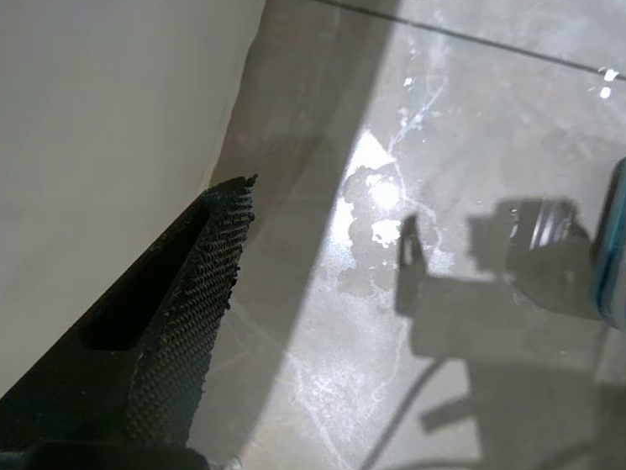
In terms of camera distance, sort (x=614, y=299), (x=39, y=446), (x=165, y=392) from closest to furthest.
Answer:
(x=39, y=446) < (x=165, y=392) < (x=614, y=299)

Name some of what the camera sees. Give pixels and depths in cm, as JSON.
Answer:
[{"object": "toilet bowl", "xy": [9, 180], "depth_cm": 22.5}]

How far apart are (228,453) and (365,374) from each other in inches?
4.52

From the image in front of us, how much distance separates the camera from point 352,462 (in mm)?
375

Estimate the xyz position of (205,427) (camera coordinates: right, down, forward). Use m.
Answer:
(-0.074, 0.136, 0.398)

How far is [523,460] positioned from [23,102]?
34.8cm

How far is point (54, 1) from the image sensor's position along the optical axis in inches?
8.37

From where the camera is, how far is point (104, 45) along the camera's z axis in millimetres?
247

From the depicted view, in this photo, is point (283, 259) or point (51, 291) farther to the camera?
point (283, 259)

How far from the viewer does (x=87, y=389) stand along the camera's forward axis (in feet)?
0.248

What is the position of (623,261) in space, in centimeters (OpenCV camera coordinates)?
(16.3, 1.4, 26.1)

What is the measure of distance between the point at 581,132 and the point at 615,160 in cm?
2.9

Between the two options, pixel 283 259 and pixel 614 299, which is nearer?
pixel 614 299

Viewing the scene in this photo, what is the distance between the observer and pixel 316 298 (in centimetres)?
37.5

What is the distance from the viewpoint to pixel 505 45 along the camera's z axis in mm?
340

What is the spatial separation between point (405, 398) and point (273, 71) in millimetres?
241

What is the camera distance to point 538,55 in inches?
13.20

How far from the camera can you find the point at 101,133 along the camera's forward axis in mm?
267
